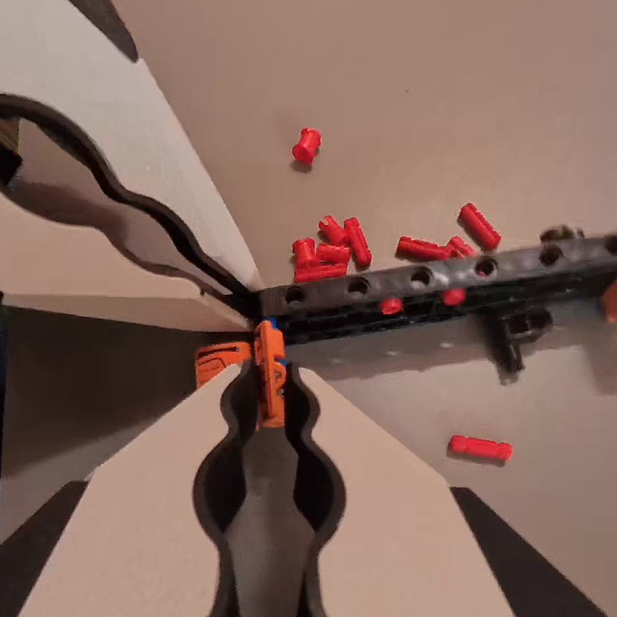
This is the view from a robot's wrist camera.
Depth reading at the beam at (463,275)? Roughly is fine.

Approximately 6 in

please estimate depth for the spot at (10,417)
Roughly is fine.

Approximately 7 in

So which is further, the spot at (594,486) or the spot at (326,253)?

The spot at (326,253)

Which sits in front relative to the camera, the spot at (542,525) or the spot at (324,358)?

The spot at (542,525)

